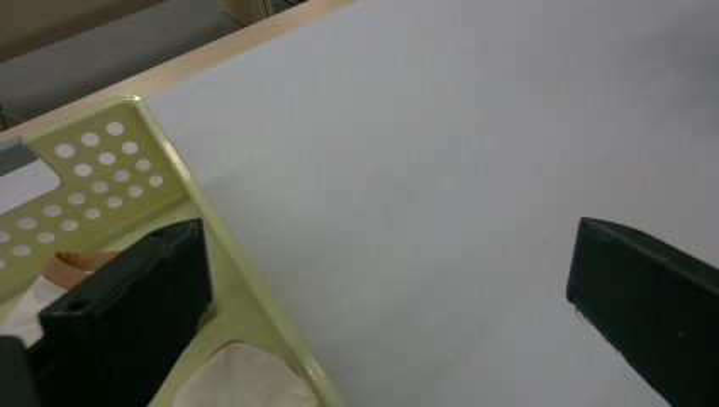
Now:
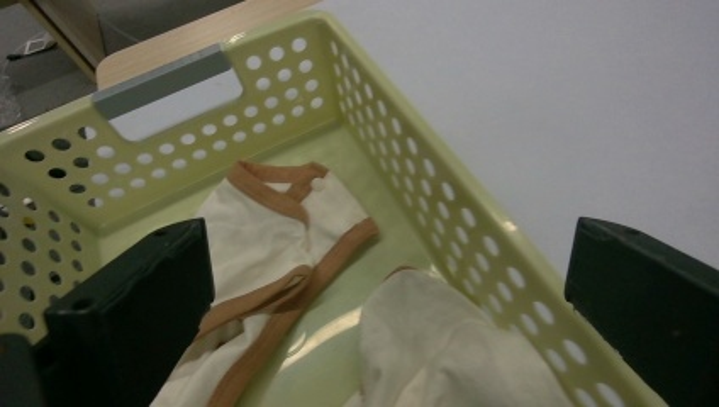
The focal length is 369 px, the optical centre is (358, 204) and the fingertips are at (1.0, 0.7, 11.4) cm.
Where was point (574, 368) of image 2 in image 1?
out of view
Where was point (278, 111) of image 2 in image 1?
[111, 194]
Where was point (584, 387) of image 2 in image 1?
out of view
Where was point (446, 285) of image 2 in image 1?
[270, 355]
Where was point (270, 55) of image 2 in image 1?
[83, 141]
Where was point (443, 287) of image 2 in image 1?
[267, 358]
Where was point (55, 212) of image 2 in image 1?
out of view
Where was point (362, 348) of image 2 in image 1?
out of view
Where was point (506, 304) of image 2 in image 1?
[314, 380]
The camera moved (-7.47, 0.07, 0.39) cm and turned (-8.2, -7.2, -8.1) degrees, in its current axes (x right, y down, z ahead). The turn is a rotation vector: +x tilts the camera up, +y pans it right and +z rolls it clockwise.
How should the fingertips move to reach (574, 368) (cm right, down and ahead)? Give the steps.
In image 1: out of view, so can't triangulate
Estimated depth ~ 12.9 cm
Right of the camera = (x - centre x) * depth / focal length = (574 - 358) * 12.9 / 369 = 7.6 cm
Down from the camera = (y - centre y) * depth / focal length = (368 - 204) * 12.9 / 369 = 5.7 cm
From the fingertips = (right, down, depth) - fingertips = (7.6, 5.7, 12.9) - (1.0, 0.7, 11.4) = (6.6, 5.0, 1.5) cm
Would closing now pinch that exact spot? no
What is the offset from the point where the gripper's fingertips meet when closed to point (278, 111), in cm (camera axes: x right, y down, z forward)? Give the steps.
In image 1: (111, 194)
Lens distortion: small
Corrected for the turn = (111, 194) rotated by (8.2, 7.2, 8.1) degrees = (176, 113)
Shift in x = 176 - 278 = -102 px
Pixels from centre = 176 - 358 = -182 px
Depth = (focal length * move right - pixels from centre * move ahead) / shift = (369 * (-7.47) - (-182) * 0.39) / (-102) = (-2756.43 - (-70.98)) / (-102) = -2685.45 / (-102) = 26.3 cm
Right of the camera = (x - centre x) * depth / focal length = (278 - 358) * 26.3 / 369 = -5.7 cm
Down from the camera = (y - centre y) * depth / focal length = (111 - 204) * 26.3 / 369 = -6.6 cm
From the fingertips = (right, down, depth) - fingertips = (-5.7, -6.6, 26.3) - (1.0, 0.7, 11.4) = (-6.7, -7.3, 14.9) cm
Would closing now pinch that exact spot? no
